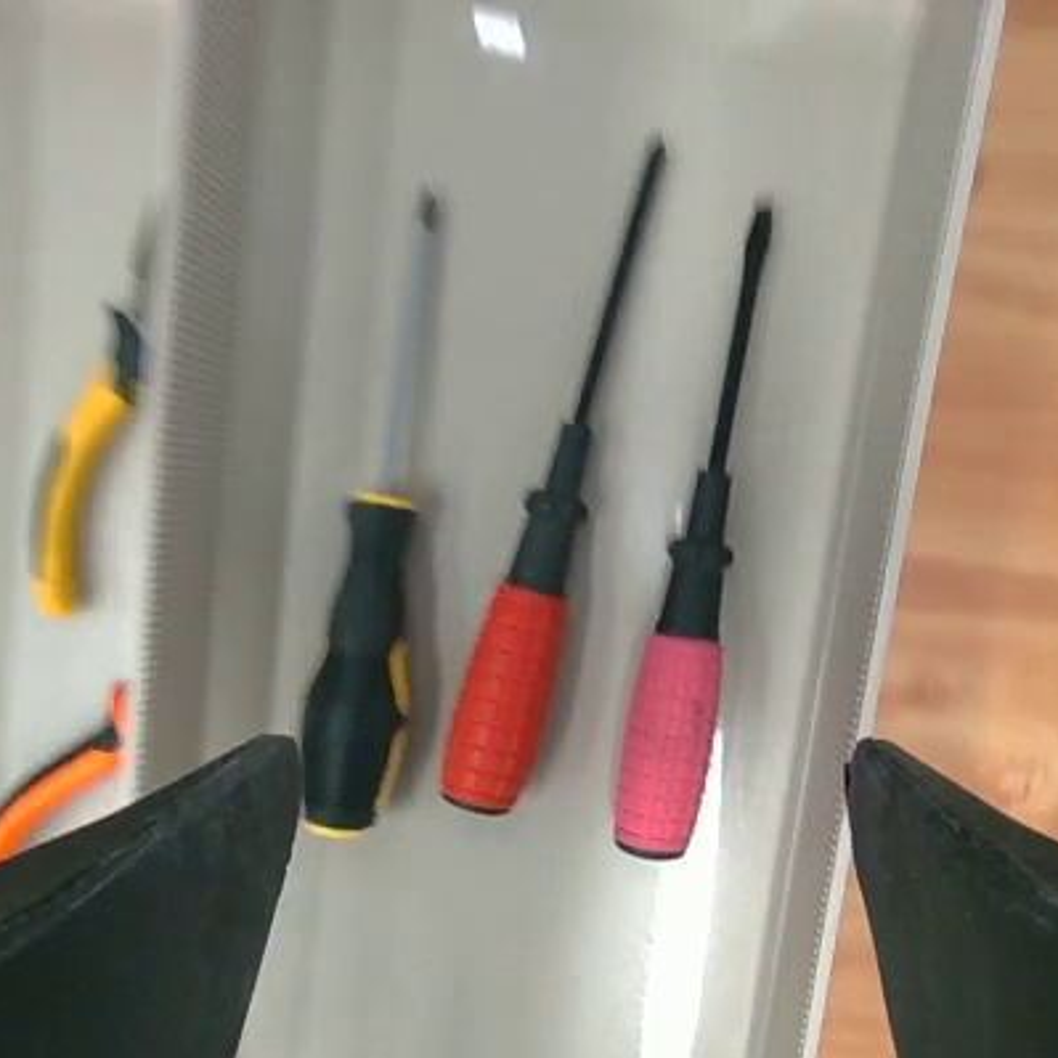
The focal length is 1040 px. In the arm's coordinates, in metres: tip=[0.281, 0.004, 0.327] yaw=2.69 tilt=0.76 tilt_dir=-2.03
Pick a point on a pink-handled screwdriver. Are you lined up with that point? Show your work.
Pink-handled screwdriver: pixel (680, 688)
Spot straight below the gripper: (586, 656)
Error right in the picture ≈ 0.023 m
Error up in the picture ≈ -0.006 m
Picture right, in the arm's axes = (cos(yaw), sin(yaw)) = (cos(2.69), sin(2.69)) = (-0.900, 0.436)
Picture up, in the arm's axes = (-sin(yaw), cos(yaw)) = (-0.436, -0.900)
Move = error right · picture right + error up · picture up = 0.023 · (-0.900, 0.436) + (-0.006) · (-0.436, -0.900) = (-0.018, 0.015) m
Goal = tip + move = (0.281, 0.004) + (-0.018, 0.015) = (0.263, 0.019) m
Length of the move = √((-0.018)² + 0.015²) = 0.023 m
Lined up (within 0.02 m)? 0.023 ≥ 0.02, so no
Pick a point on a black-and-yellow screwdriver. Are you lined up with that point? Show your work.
Black-and-yellow screwdriver: pixel (361, 690)
Spot straight below the gripper: (586, 656)
Error right in the picture ≈ -0.053 m
Error up in the picture ≈ -0.005 m
Picture right, in the arm's axes = (cos(yaw), sin(yaw)) = (cos(2.69), sin(2.69)) = (-0.900, 0.436)
Picture up, in the arm's axes = (-sin(yaw), cos(yaw)) = (-0.436, -0.900)
Move = error right · picture right + error up · picture up = -0.053 · (-0.900, 0.436) + (-0.005) · (-0.436, -0.900) = (0.050, -0.019) m
Goal = tip + move = (0.281, 0.004) + (0.050, -0.019) = (0.331, -0.015) m
Length of the move = √(0.050² + (-0.019)²) = 0.053 m
Lined up (within 0.02 m)? 0.053 ≥ 0.02, so no
